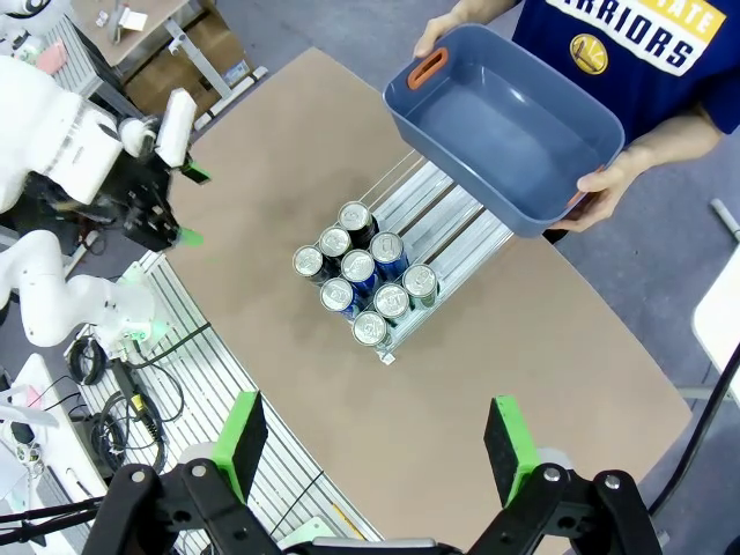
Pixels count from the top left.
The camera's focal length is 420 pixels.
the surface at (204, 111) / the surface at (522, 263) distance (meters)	1.882
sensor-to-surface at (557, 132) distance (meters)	0.518
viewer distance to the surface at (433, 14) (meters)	1.843
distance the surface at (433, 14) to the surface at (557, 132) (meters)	1.798
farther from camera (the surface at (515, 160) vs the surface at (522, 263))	surface at (522, 263)
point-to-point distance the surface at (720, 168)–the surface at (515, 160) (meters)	1.902
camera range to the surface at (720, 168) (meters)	1.507
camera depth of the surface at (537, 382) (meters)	0.691
